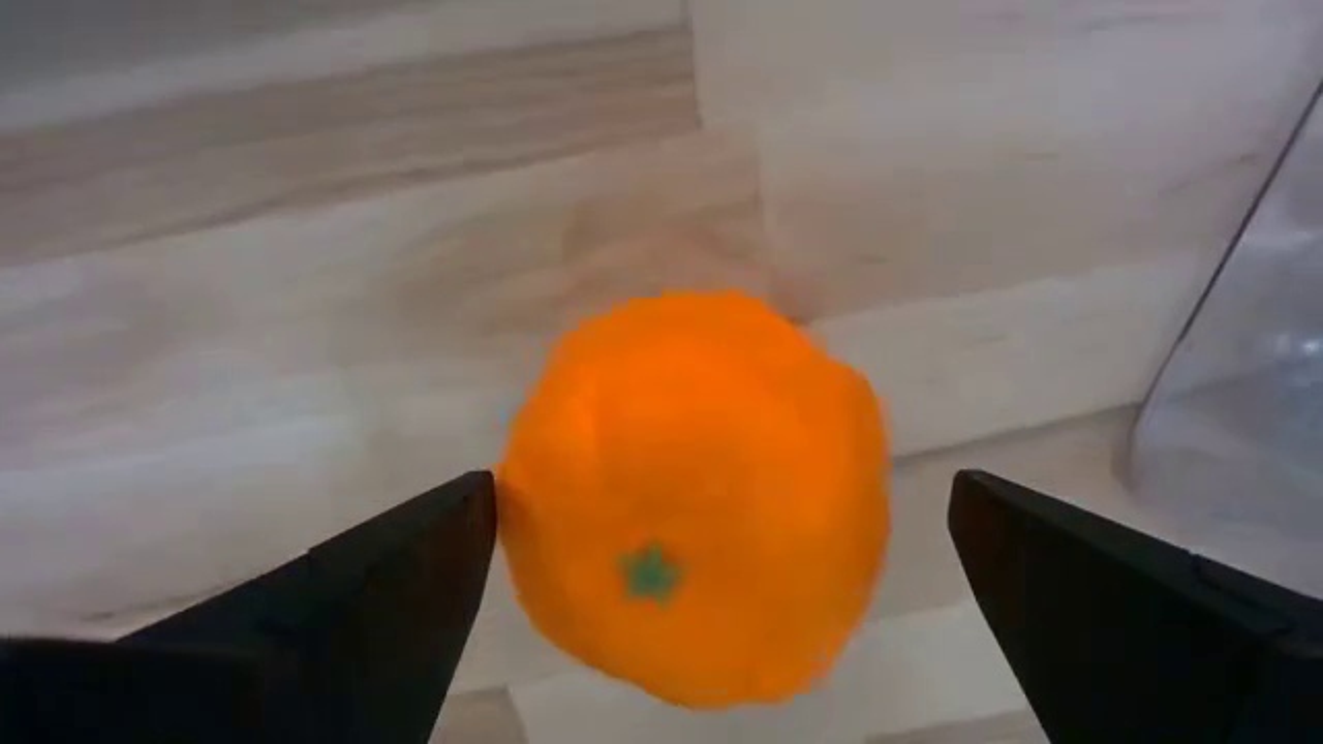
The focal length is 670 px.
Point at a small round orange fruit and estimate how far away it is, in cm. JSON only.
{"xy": [691, 478], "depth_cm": 10.3}
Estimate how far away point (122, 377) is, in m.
0.143
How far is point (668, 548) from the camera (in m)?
0.105
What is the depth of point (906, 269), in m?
0.143
